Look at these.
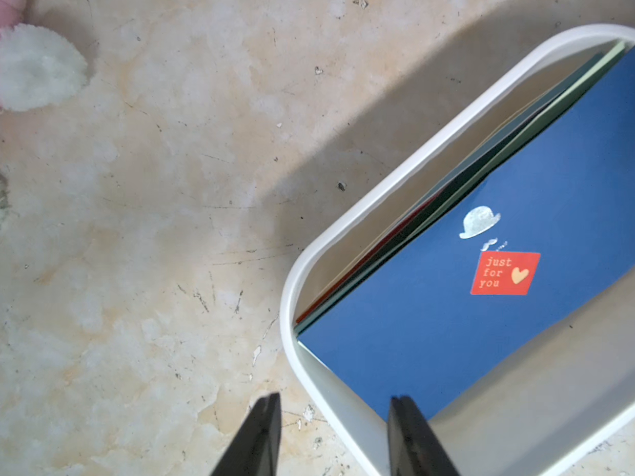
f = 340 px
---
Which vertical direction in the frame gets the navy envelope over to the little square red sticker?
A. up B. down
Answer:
B.
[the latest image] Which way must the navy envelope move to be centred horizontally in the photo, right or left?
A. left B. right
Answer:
A.
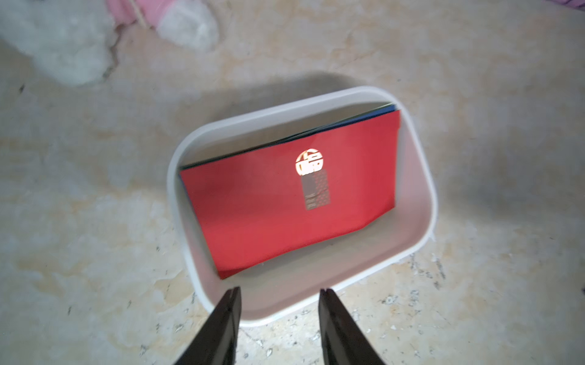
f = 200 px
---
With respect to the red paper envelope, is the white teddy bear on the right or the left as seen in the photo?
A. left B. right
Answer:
A.
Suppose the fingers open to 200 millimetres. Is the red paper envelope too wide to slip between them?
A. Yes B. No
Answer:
B.
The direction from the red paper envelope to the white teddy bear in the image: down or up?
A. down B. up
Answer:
B.
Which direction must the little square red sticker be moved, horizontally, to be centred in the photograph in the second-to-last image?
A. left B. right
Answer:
A.
